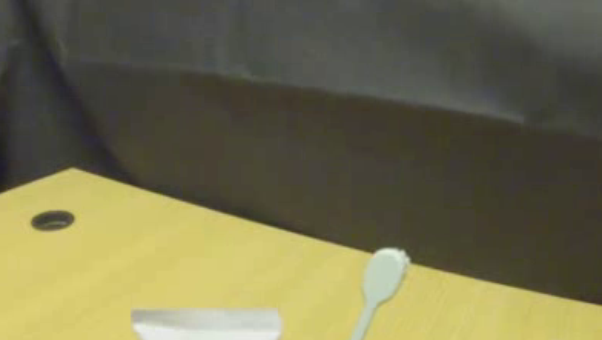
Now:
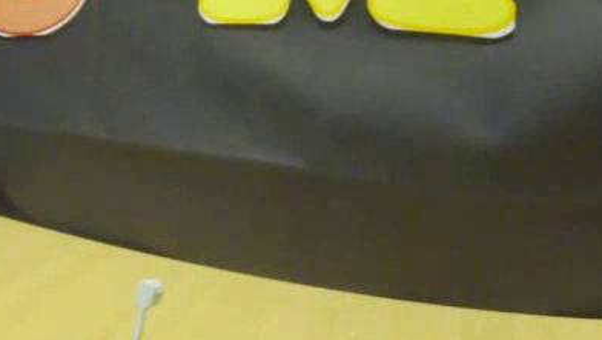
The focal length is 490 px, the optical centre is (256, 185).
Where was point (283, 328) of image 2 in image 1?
[473, 338]
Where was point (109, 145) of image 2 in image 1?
[254, 89]
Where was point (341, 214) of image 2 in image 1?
[557, 191]
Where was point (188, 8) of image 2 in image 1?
out of view
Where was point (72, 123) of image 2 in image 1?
[206, 62]
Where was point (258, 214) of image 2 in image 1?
[448, 186]
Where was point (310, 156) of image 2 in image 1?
[528, 111]
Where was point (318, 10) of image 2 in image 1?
out of view
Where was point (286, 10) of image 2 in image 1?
out of view
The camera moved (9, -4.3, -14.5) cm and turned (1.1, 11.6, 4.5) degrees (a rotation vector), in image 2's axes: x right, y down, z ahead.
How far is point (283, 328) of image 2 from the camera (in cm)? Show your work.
In image 1: (473, 338)
Lens distortion: too large to triangulate
Depth by eye ≈ 55.4 cm
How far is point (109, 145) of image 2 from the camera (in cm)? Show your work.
In image 1: (254, 89)
Lens distortion: too large to triangulate
Depth by eye ≈ 68.8 cm
